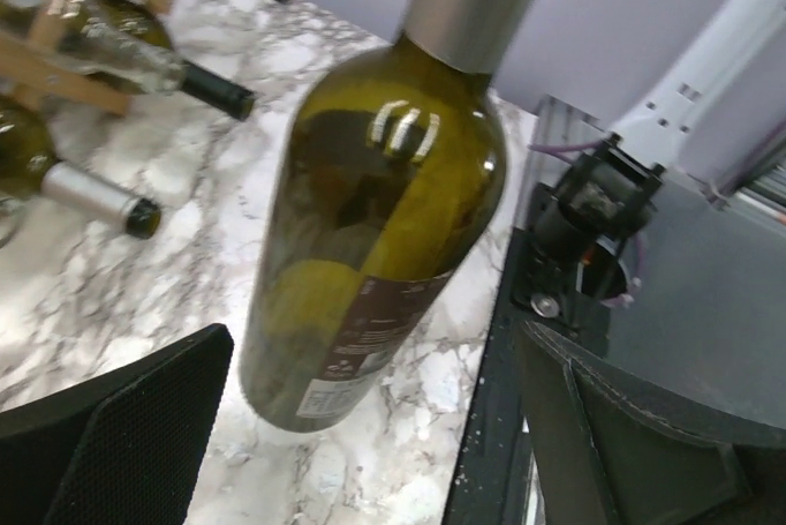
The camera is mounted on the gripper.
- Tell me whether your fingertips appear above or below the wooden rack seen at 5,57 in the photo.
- below
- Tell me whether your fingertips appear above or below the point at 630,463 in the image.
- above
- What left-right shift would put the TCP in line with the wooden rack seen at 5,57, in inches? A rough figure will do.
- left: 10 in
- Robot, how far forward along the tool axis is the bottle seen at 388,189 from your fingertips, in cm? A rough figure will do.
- 3 cm
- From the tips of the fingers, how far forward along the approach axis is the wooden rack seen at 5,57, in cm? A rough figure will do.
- 24 cm
